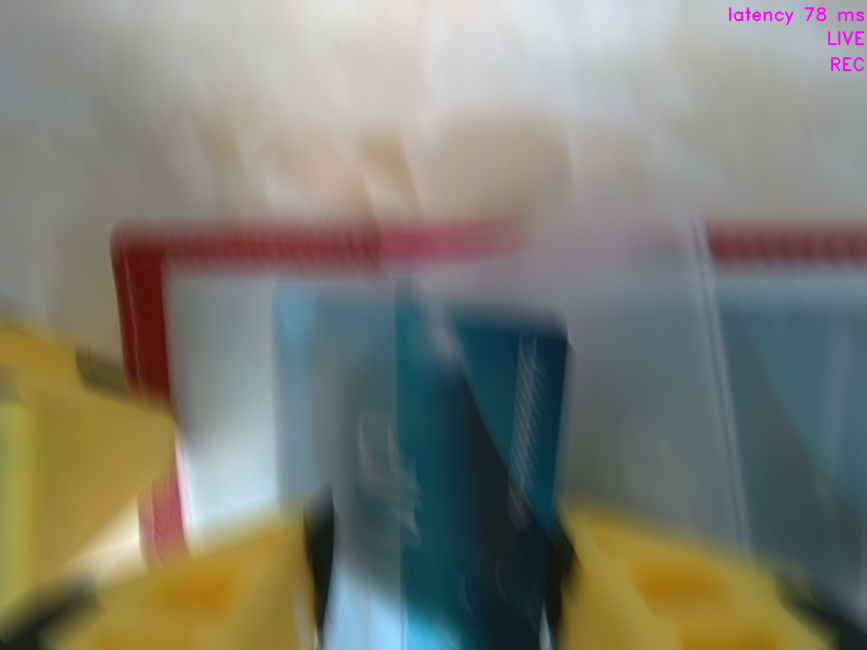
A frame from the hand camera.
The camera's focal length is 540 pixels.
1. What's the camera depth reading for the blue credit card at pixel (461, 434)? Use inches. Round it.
Around 3 inches.
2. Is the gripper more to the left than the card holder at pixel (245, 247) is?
No.
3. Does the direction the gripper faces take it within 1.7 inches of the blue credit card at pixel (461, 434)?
Yes.
